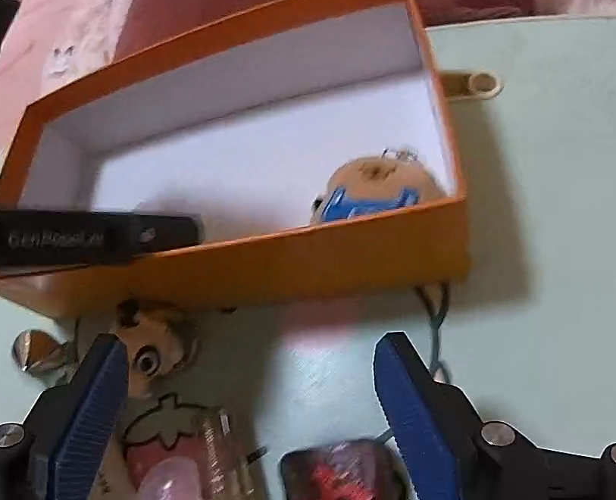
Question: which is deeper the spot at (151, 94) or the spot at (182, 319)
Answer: spot at (151, 94)

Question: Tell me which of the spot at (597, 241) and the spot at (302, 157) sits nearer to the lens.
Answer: spot at (597, 241)

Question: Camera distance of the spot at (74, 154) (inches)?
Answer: 11.3

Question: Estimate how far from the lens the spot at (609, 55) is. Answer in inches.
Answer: 8.1

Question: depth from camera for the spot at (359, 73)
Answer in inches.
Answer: 9.5

